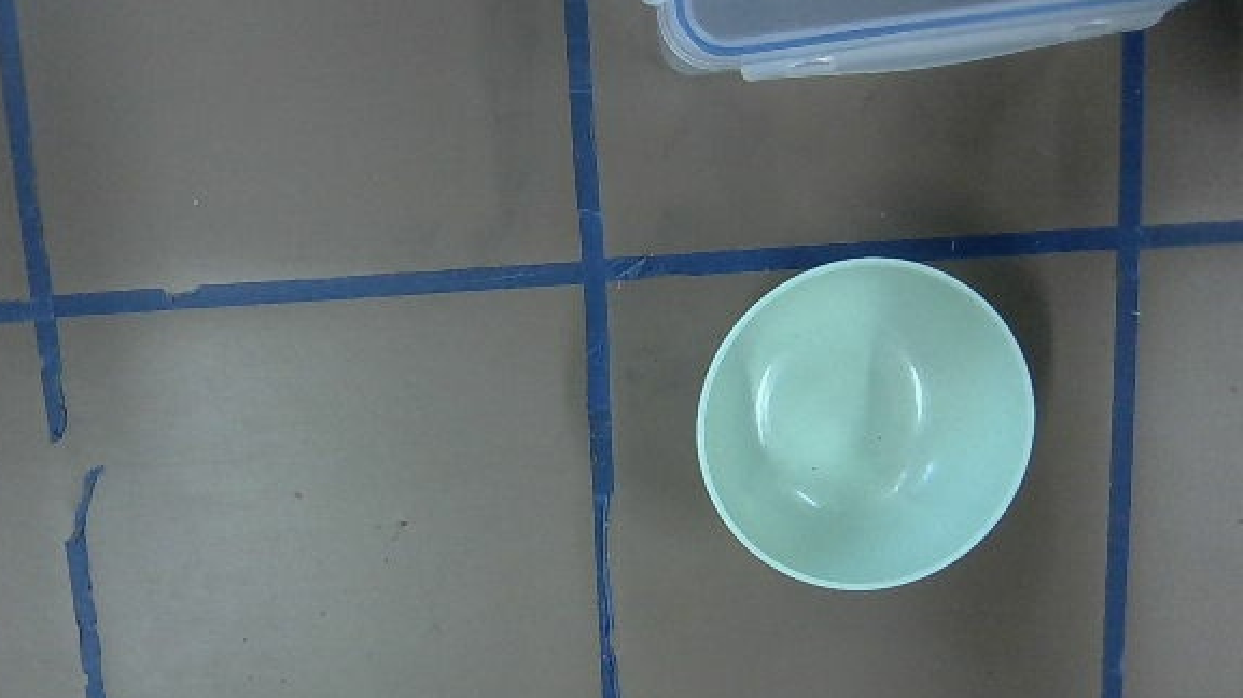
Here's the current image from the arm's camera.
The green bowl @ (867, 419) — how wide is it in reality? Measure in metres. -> 0.132
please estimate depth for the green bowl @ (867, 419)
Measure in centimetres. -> 45.0
